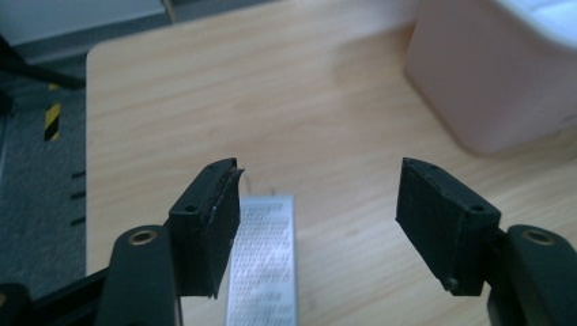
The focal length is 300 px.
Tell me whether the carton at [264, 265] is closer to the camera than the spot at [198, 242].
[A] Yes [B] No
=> B
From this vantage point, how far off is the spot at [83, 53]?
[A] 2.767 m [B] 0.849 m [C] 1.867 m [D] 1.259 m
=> D
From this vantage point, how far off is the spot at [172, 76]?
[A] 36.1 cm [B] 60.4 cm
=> A
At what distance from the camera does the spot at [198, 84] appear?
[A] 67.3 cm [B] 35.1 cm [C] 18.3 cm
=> B
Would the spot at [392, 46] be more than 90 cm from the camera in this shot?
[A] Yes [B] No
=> B
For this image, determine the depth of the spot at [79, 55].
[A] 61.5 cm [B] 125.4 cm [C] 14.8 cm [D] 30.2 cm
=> B
